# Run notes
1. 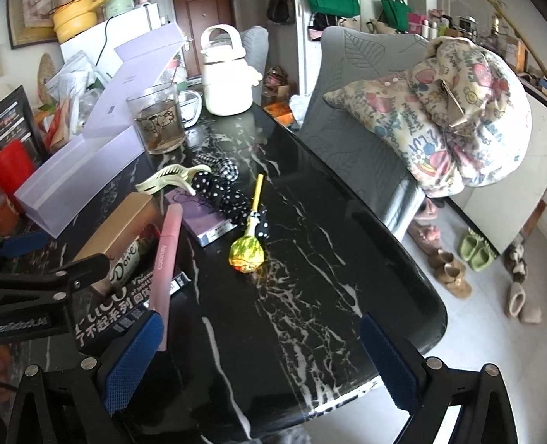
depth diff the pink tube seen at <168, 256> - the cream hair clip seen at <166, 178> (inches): -4
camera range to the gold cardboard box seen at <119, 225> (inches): 7
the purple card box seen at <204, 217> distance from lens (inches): 9
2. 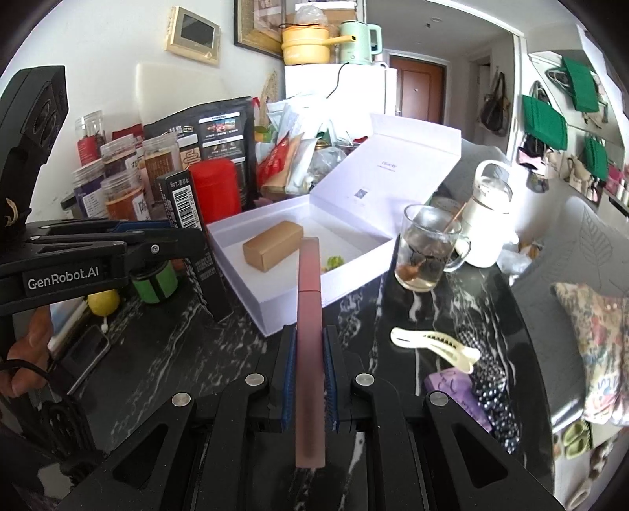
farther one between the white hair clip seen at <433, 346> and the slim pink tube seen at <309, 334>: white hair clip
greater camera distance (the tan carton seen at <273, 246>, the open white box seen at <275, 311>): tan carton
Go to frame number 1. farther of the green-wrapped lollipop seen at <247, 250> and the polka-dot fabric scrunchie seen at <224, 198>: polka-dot fabric scrunchie
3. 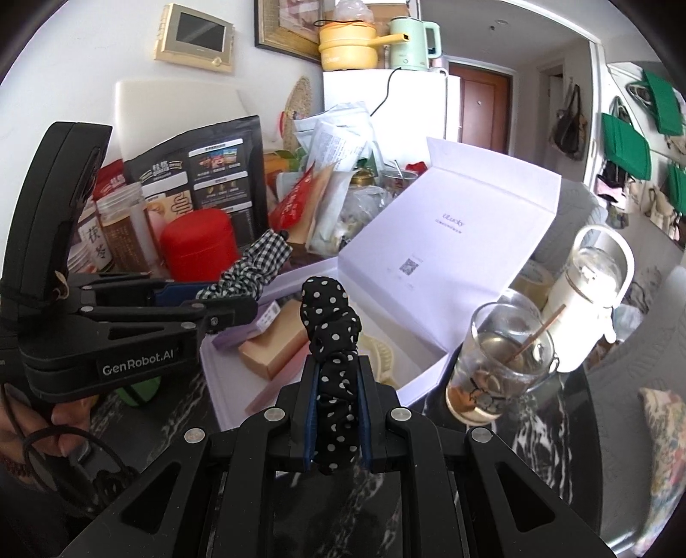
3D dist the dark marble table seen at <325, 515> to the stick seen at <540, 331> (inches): 10
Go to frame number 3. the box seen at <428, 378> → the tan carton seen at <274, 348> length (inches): 6
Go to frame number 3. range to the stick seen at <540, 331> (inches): 7
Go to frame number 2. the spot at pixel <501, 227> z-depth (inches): 12
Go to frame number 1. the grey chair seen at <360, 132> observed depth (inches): 17
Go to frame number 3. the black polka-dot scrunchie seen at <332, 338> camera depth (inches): 4
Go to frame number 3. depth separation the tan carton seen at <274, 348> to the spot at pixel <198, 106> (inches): 5
